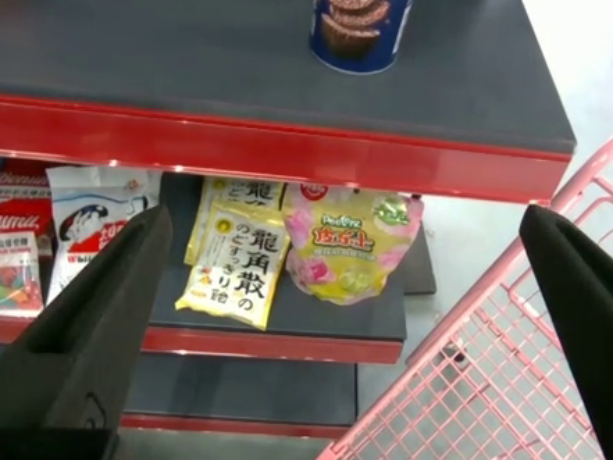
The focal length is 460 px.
viewer distance to the point at column 412, row 320	49.3 inches
the point at column 52, row 13 depth	12.8 inches
the point at column 28, row 256 depth (from camera)	25.1 inches
depth reading for the point at column 175, row 77	11.7 inches
depth at the point at column 166, row 421	37.7 inches
the point at column 174, row 360 depth estimate	39.3 inches
